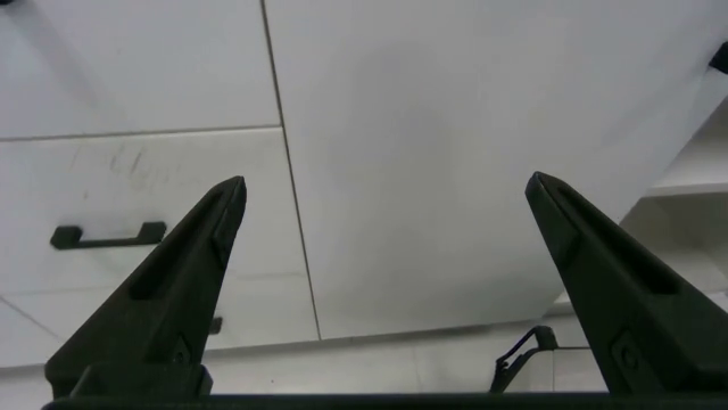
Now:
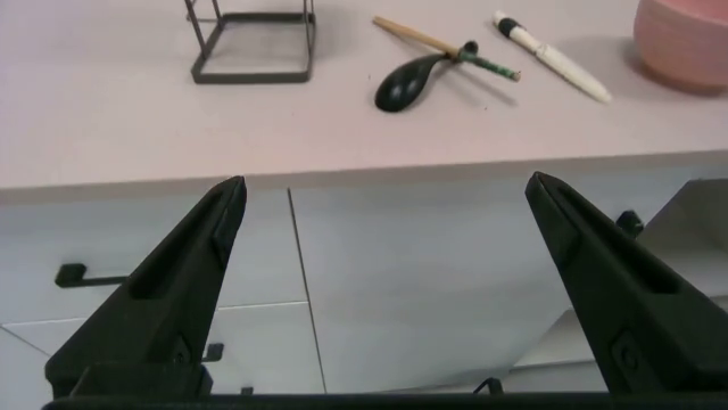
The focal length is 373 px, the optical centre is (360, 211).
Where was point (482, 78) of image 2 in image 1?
out of view
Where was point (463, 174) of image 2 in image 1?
out of view
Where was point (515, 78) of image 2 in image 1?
out of view
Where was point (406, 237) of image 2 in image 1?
out of view
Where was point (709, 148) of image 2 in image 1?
out of view
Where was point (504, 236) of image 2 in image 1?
out of view
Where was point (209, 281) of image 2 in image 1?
on the gripper
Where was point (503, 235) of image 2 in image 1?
out of view
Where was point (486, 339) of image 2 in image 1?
[532, 229]
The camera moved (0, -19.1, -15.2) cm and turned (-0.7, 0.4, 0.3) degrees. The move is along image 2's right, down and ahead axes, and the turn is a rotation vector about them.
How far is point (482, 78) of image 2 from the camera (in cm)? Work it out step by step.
Match in image 1: out of view, so can't triangulate
Depth ≈ 37.7 cm
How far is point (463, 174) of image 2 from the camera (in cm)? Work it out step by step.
Match in image 1: out of view, so can't triangulate
Depth ≈ 28.7 cm
